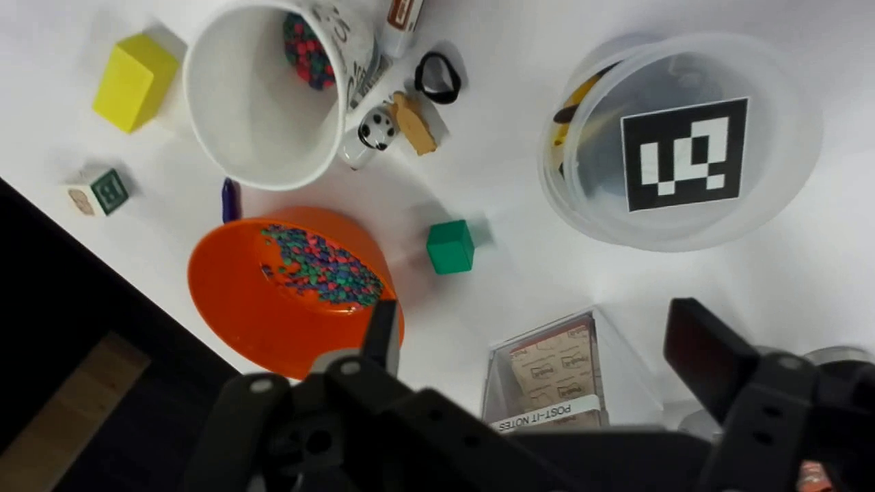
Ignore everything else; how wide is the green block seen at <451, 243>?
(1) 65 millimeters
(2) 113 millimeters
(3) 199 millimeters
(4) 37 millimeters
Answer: 4
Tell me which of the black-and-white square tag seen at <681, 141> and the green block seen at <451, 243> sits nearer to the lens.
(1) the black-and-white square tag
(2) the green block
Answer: 1
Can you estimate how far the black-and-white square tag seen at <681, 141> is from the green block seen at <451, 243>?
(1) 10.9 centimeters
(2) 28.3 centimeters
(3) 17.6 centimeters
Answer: 3
